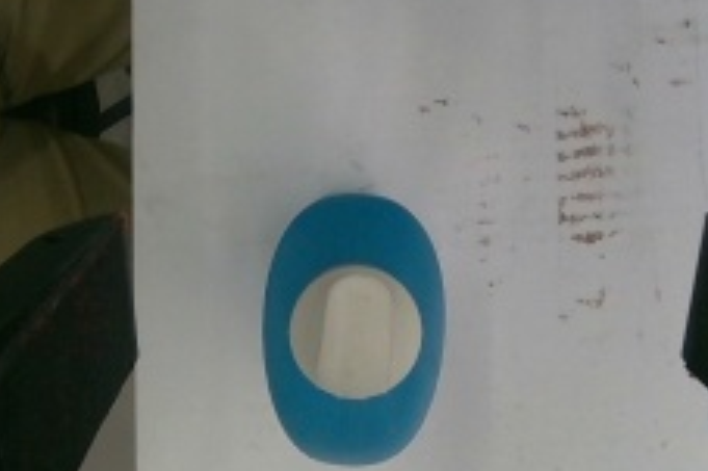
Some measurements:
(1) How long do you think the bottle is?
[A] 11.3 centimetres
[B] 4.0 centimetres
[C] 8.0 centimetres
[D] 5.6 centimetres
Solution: C
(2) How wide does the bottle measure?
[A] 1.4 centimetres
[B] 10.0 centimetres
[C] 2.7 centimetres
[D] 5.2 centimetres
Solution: D
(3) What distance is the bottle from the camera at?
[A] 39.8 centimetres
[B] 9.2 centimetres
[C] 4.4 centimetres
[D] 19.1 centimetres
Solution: D
